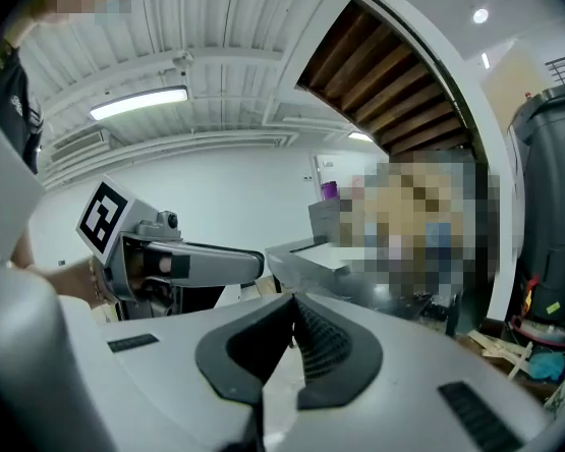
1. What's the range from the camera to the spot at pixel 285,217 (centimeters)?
roughly 288.0 cm
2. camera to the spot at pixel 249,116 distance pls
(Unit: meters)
roughly 2.297 m
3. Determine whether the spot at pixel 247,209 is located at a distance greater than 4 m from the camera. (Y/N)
N
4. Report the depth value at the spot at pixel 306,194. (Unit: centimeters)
roughly 302.8 cm
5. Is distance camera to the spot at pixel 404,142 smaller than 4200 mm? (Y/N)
Y
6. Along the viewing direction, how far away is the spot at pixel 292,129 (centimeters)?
roughly 253.4 cm
